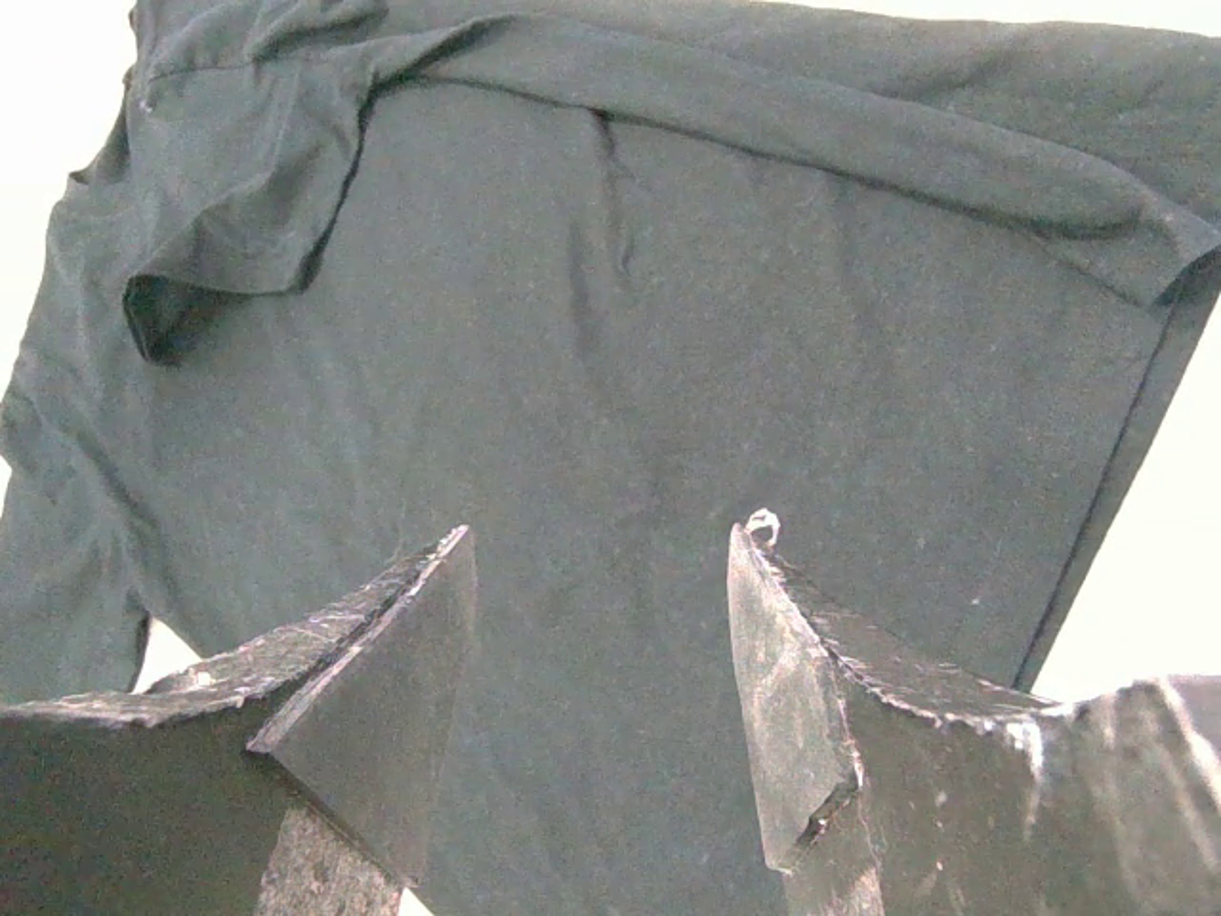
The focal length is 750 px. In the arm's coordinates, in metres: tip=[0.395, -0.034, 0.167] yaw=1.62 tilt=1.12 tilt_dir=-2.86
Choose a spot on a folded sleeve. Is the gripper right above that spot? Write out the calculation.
Folded sleeve: pixel (229, 210)
Going straight down, the gripper lands at: (795, 571)
Offset right in the image ≈ -0.341 m
Offset up in the image ≈ 0.227 m
Image right, in the arm's axes = (cos(yaw), sin(yaw)) = (cos(1.62), sin(1.62)) = (-0.049, 0.999)
Image up, in the arm's axes = (-sin(yaw), cos(yaw)) = (-0.999, -0.049)
Move = offset right × image right + offset up × image up = -0.341 × (-0.049, 0.999) + 0.227 × (-0.999, -0.049) = (-0.210, -0.352) m
New position = tip + move = (0.395, -0.034) + (-0.210, -0.352) = (0.185, -0.386) m
Distance to move = √((-0.210)² + (-0.352)²) = 0.410 m
Lined up (within 0.02 m)? 0.410 ≥ 0.02, so no
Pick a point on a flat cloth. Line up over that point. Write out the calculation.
Flat cloth: pixel (630, 325)
Going straight down, the gripper lands at: (795, 571)
Offset right in the image ≈ -0.068 m
Offset up in the image ≈ 0.107 m
Image right, in the arm's axes = (cos(yaw), sin(yaw)) = (cos(1.62), sin(1.62)) = (-0.049, 0.999)
Image up, in the arm's axes = (-sin(yaw), cos(yaw)) = (-0.999, -0.049)
Move = offset right × image right + offset up × image up = -0.068 × (-0.049, 0.999) + 0.107 × (-0.999, -0.049) = (-0.104, -0.073) m
New position = tip + move = (0.395, -0.034) + (-0.104, -0.073) = (0.291, -0.107) m
Distance to move = √((-0.104)² + (-0.073)²) = 0.127 m
Already lined up (within 0.02 m)? 0.127 ≥ 0.02, so no
